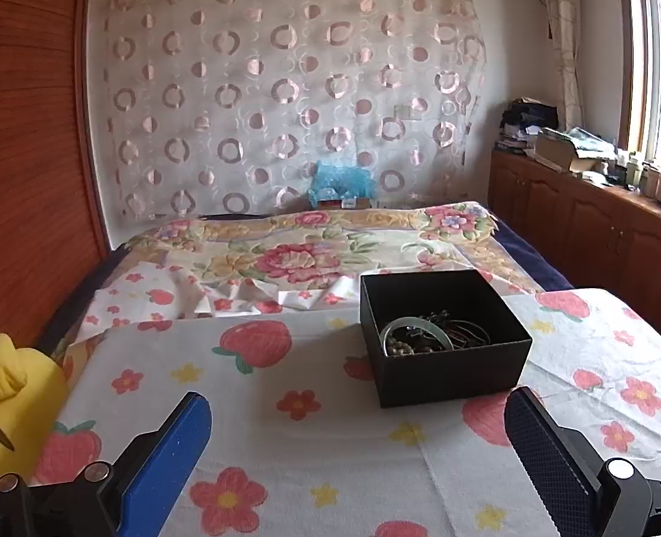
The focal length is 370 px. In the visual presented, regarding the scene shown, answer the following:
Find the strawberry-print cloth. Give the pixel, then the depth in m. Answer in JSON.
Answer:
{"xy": [336, 481], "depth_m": 0.222}

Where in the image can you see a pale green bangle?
(416, 330)

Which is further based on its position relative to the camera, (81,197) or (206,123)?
(206,123)

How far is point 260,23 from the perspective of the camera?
5.521 ft

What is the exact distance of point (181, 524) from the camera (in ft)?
0.612

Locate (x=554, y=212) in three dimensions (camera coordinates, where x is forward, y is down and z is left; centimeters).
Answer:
(161.2, -30.5, -113.4)

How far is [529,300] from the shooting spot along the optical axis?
0.415 metres

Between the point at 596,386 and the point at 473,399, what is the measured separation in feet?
0.442

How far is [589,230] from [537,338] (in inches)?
55.59

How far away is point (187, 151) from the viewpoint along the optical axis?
76.52 inches

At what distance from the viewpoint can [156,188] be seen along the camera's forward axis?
2003 millimetres

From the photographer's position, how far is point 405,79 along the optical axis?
1.899 metres

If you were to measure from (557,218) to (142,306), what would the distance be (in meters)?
1.821

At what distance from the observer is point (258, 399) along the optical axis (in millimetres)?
296

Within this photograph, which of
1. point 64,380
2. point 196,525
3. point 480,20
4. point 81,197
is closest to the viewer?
point 196,525

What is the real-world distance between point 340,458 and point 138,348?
0.827ft

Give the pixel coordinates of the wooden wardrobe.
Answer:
(2, 135)

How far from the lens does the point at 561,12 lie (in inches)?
55.78

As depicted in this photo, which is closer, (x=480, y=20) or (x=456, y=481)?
(x=456, y=481)

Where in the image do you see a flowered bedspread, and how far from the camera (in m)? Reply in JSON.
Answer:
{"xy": [312, 255], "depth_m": 1.212}

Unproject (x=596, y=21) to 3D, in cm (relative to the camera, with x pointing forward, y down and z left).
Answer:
(133.1, -147.5, -147.8)
